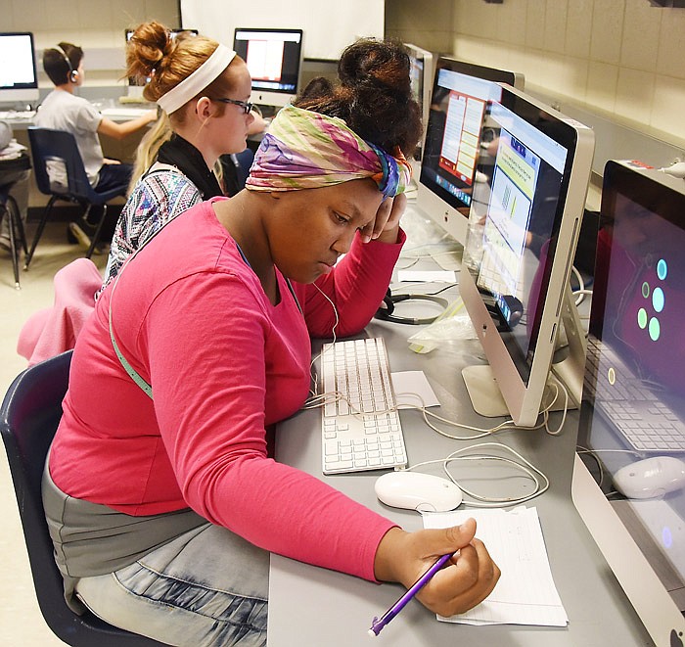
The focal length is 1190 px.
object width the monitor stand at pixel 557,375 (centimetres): 18
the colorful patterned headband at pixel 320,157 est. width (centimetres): 9
